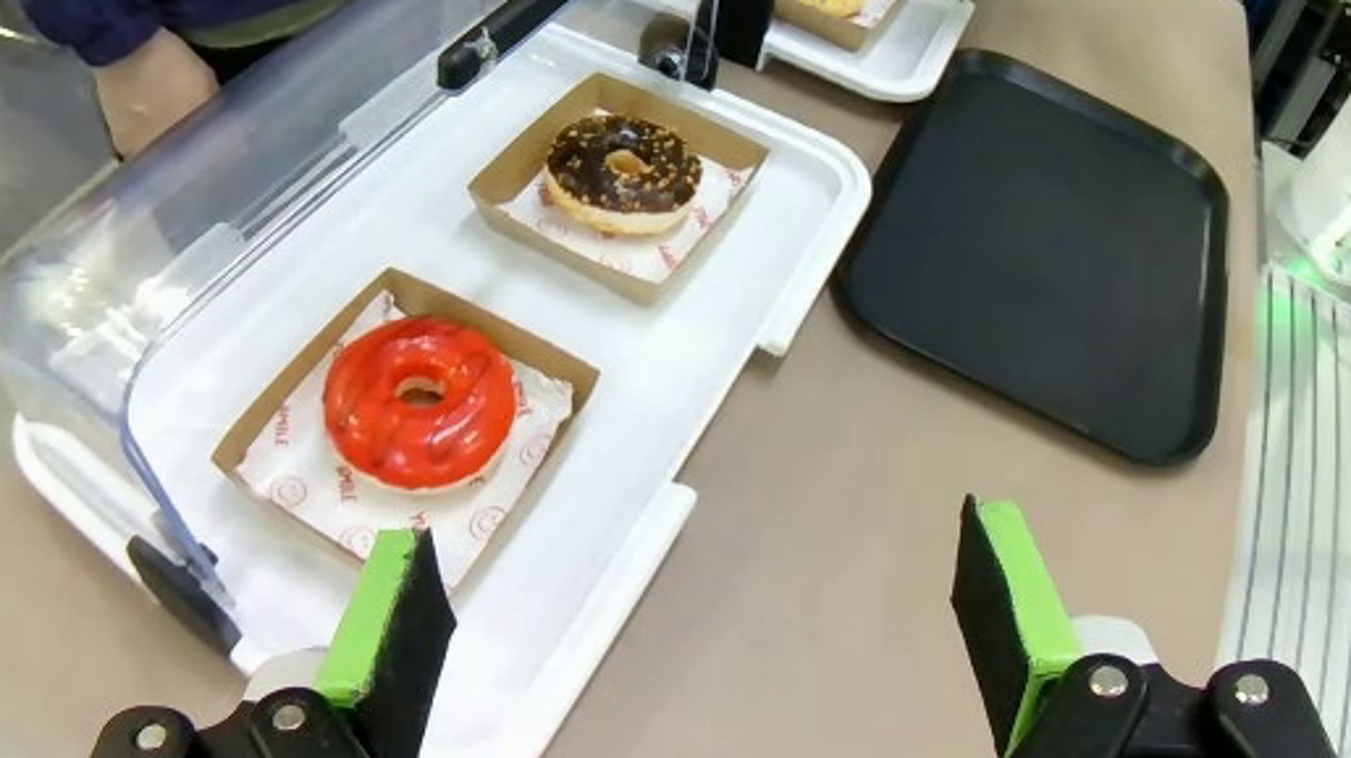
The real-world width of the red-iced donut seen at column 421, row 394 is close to 9 cm.
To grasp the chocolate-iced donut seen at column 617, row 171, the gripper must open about 9 cm.
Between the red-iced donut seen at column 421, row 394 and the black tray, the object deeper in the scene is the black tray.
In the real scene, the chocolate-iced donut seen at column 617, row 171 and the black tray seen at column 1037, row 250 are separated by 29 cm, point to point.
